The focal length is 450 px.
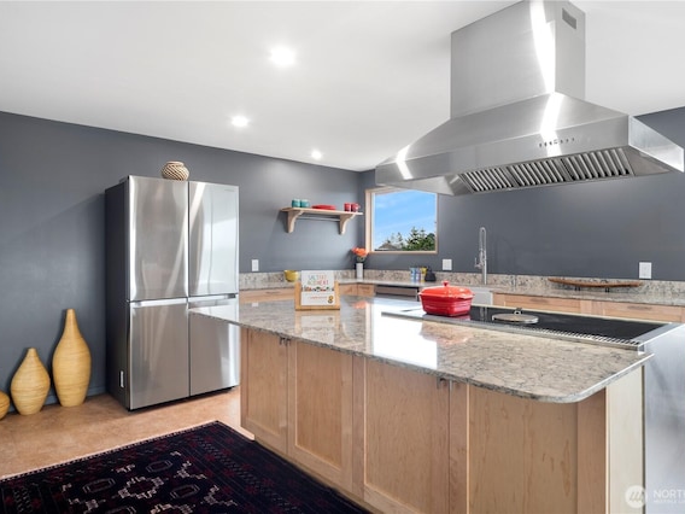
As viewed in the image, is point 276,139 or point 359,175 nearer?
point 276,139

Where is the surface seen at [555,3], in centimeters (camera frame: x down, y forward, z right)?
(-109, 192, 92)

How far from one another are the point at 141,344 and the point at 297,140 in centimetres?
230

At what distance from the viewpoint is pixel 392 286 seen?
4.86 meters

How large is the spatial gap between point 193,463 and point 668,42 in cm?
349

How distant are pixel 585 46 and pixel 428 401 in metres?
1.95

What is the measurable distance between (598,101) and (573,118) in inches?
74.4

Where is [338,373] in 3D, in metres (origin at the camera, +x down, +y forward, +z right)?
(0.53, 2.05, -0.02)

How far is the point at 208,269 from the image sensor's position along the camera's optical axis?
12.8 feet

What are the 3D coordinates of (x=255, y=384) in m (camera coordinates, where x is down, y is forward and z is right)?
(0.76, 2.68, -0.52)

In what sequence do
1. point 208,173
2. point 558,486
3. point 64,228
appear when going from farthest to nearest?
point 208,173
point 64,228
point 558,486

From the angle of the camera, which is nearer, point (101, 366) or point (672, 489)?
point (672, 489)

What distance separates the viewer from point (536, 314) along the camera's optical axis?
7.22 ft

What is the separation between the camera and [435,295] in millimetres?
2147

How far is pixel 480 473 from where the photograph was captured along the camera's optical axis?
61.5 inches

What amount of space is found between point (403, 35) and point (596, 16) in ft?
2.96

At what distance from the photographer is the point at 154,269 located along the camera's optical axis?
11.8ft

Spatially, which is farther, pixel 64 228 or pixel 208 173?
pixel 208 173

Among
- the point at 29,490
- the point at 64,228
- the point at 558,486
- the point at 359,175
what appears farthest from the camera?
the point at 359,175

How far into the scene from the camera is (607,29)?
221 centimetres

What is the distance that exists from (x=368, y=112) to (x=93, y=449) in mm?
3020

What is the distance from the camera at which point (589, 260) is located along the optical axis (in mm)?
3755

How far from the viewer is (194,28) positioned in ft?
7.38
